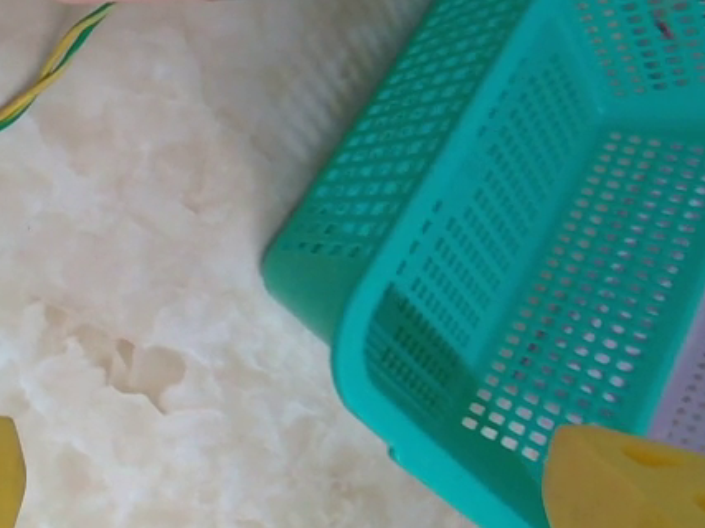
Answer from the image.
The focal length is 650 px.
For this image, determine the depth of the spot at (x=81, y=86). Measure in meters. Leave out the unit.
0.243
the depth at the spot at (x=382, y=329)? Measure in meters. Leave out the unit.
0.387
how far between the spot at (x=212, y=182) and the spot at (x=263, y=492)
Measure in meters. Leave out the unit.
0.170
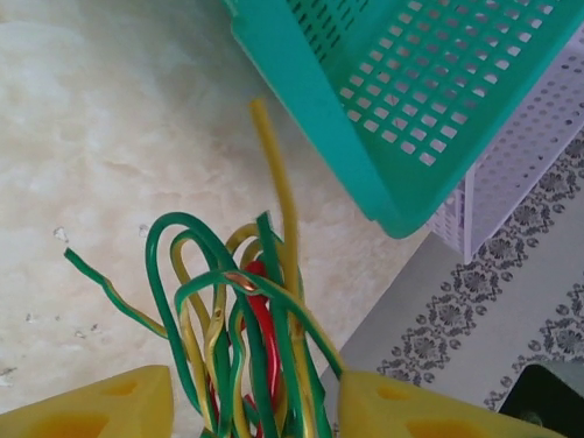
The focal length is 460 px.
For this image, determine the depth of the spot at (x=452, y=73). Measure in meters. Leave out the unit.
0.292
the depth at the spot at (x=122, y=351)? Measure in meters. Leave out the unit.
0.309
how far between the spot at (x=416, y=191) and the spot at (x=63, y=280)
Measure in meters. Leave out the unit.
0.208
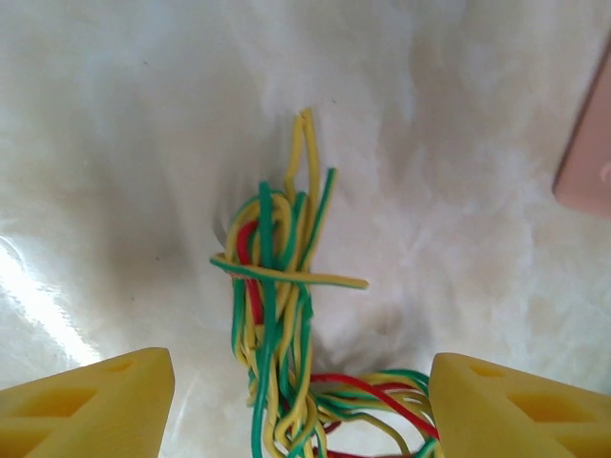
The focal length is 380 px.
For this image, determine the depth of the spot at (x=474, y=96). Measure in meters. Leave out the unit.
0.130
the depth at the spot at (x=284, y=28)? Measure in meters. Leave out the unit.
0.104
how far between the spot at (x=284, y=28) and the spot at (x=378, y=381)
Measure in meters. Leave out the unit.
0.129
